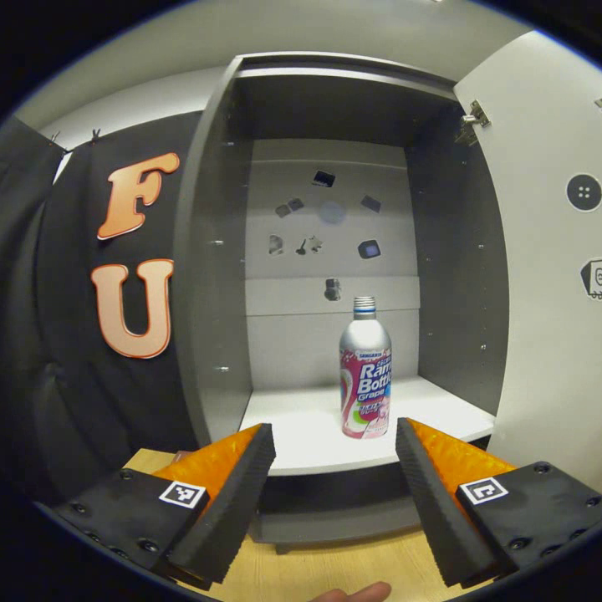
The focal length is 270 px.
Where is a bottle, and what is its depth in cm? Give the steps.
Position in the image: (365, 369)
Edges: (339, 367), (391, 367)
Apparent size = 391 - 339 = 52 px
Real size ≈ 6.4 cm
Depth = focal length × real size / apparent size = 270 × 6.4 / 52 = 33.2 cm
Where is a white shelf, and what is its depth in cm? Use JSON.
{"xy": [299, 434], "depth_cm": 34.6}
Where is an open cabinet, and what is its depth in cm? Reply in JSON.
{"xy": [333, 109], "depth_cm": 39.4}
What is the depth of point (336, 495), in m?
0.404
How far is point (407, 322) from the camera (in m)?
0.599
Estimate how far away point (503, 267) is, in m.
0.322
